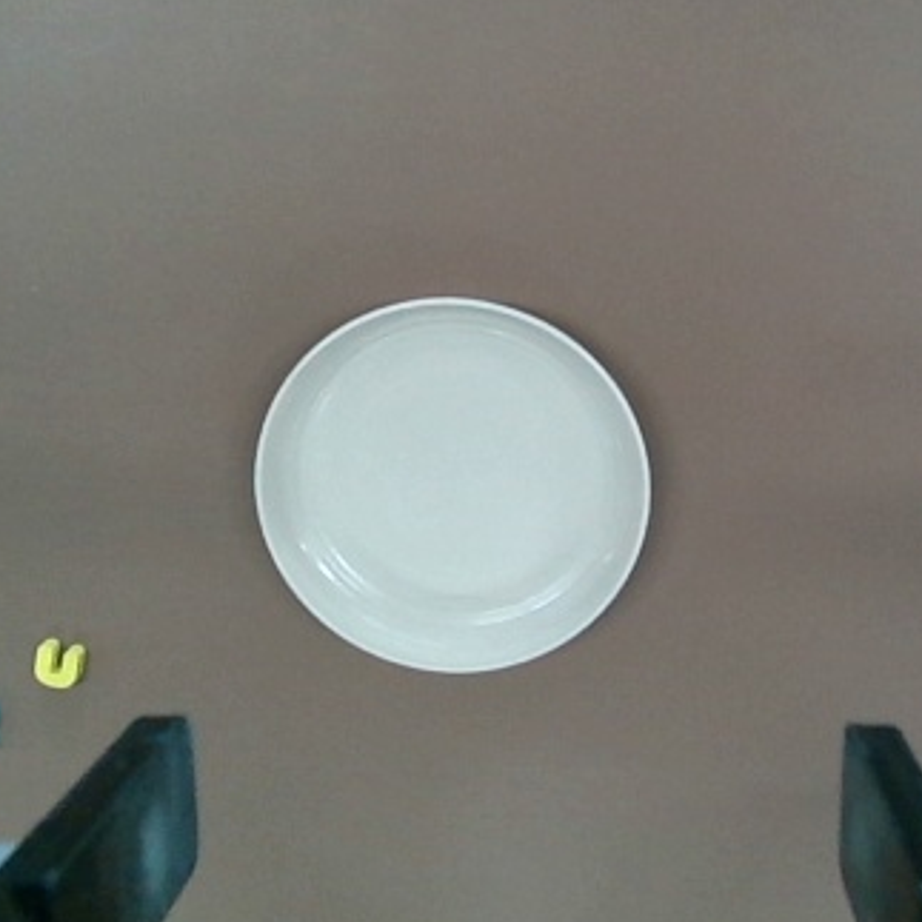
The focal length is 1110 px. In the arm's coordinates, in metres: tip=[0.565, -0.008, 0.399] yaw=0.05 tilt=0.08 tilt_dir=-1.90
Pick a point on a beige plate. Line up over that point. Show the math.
Beige plate: at (449, 483)
Spot straight below the gripper: (594, 314)
Error right in the image ~ -0.077 m
Error up in the image ~ -0.088 m
Image right, in the arm's axes = (cos(yaw), sin(yaw)) = (cos(0.05), sin(0.05)) = (0.999, 0.050)
Image up, in the arm's axes = (-sin(yaw), cos(yaw)) = (-0.050, 0.999)
Move = error right * image right + error up * image up = -0.077 * (0.999, 0.050) + (-0.088) * (-0.050, 0.999) = (-0.073, -0.092) m
Target = tip + move = (0.565, -0.008) + (-0.073, -0.092) = (0.492, -0.100) m
Distance to move = sqrt((-0.073)**2 + (-0.092)**2) = 0.117 m
Lined up before the move (within 0.02 m)? 0.117 >= 0.02, so no
